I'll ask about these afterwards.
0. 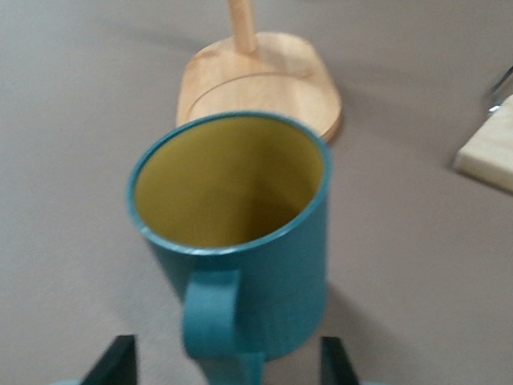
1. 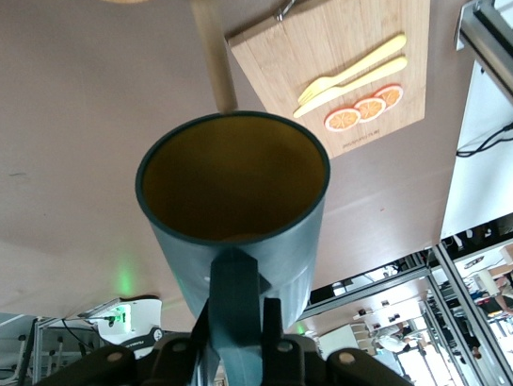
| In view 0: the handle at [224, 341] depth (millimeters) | 137 |
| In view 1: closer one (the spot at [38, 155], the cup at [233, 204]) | cup at [233, 204] |
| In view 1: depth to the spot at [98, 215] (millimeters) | 673 |
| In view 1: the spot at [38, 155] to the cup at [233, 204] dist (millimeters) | 410 |
